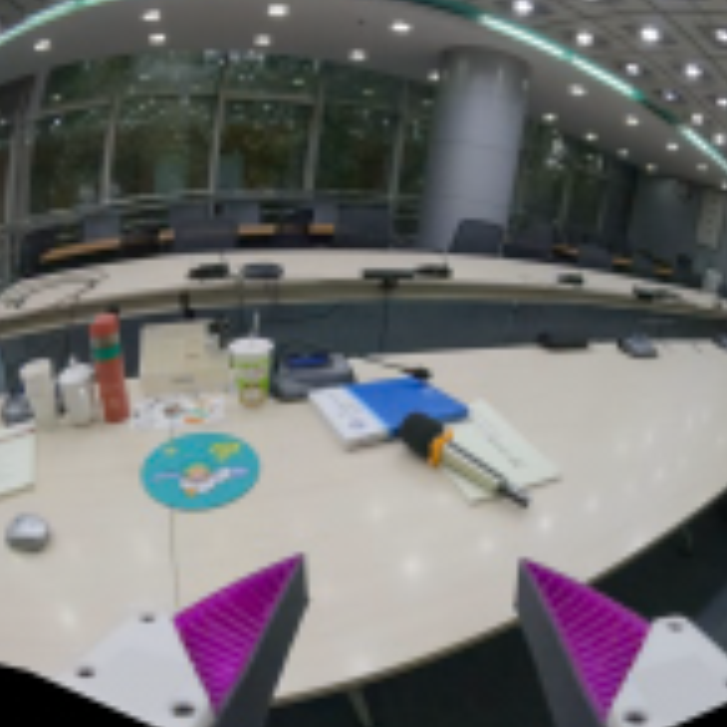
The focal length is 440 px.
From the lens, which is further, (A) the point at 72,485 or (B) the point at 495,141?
(B) the point at 495,141

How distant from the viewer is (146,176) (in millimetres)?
4421

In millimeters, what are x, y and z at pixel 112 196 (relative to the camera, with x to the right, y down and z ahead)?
(-3070, -2050, 4291)

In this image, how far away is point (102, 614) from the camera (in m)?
0.405

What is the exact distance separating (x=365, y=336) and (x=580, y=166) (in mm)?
7165

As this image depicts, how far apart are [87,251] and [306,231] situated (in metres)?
2.072

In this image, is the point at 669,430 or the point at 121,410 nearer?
the point at 121,410

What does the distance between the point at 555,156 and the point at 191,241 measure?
6.847 m

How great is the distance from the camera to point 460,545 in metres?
0.589

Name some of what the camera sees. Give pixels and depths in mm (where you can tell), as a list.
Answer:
- mouse [27, 535]
- table [605, 445]: 870 mm
- blue disc [201, 475]: 693 mm

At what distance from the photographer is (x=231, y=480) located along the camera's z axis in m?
0.690

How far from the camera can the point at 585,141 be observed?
6.996 meters

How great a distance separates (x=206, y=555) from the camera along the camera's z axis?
0.536 metres

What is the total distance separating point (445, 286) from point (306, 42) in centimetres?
390.8

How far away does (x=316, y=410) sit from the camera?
3.063 ft

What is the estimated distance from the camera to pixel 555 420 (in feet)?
3.170

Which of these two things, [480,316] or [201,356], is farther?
[480,316]

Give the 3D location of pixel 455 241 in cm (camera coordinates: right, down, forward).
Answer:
(84.3, -116.6, 394.8)
